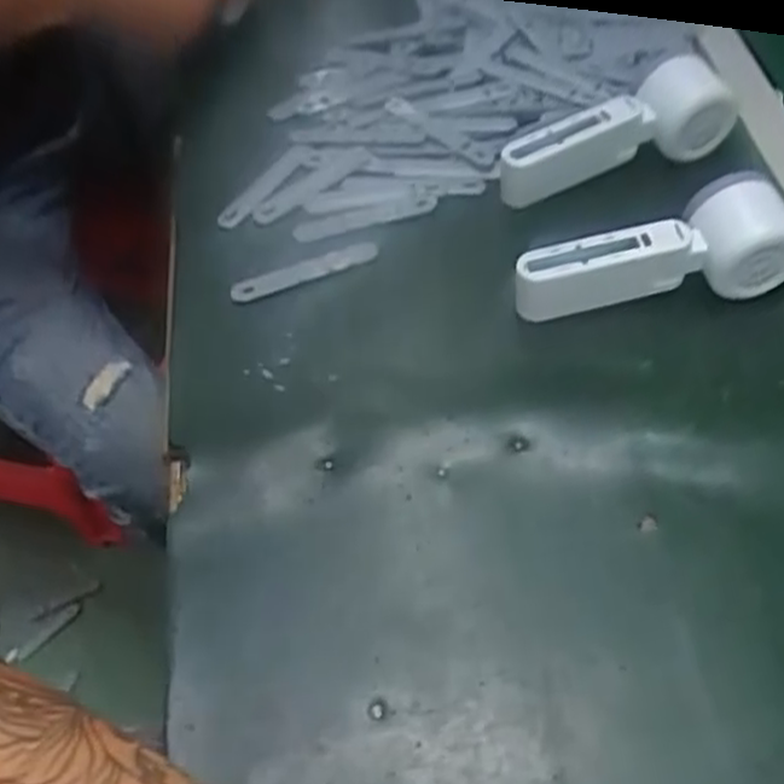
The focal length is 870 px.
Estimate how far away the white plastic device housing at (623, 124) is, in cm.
58.9
